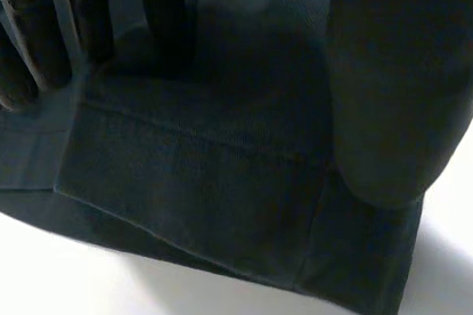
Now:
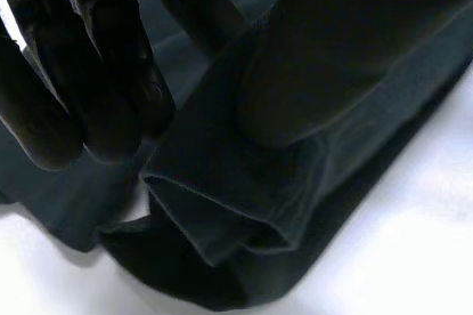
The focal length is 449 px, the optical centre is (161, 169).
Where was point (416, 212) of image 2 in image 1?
out of view
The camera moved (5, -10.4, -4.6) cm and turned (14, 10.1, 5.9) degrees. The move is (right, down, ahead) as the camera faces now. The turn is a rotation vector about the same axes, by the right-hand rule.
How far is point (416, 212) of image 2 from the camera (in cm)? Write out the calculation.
Same point in image 1: out of view, so can't triangulate
Estimated depth ≈ 22.7 cm
